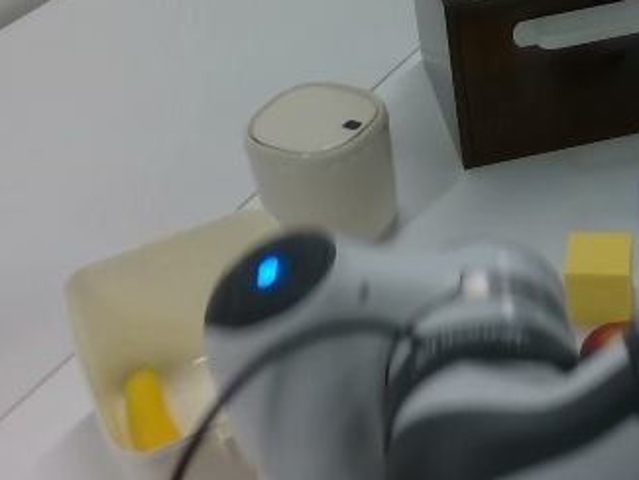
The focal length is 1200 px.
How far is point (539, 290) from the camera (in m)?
0.587
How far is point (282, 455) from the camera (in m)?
0.570
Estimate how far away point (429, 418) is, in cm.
51.2
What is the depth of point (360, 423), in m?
0.574
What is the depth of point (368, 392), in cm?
57.4
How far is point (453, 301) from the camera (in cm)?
57.0
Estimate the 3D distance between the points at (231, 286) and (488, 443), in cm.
15.6
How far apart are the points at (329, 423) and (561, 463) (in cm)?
13.1
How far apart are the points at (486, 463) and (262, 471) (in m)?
0.160
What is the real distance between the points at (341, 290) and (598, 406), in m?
0.138
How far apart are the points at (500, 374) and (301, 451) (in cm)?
11.5
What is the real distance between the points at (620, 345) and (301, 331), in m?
0.147
